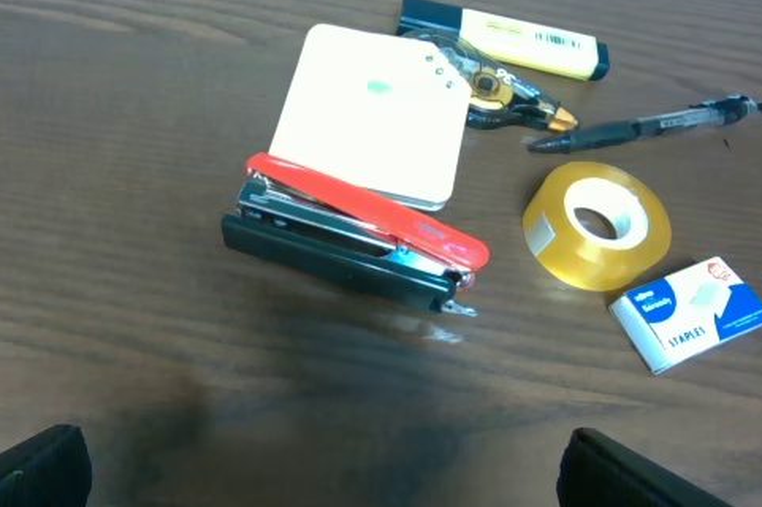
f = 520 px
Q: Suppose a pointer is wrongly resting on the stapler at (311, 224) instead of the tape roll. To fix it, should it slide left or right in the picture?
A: right
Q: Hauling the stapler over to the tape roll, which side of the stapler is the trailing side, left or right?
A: left
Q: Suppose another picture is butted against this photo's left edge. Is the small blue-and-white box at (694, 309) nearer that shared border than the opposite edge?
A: no
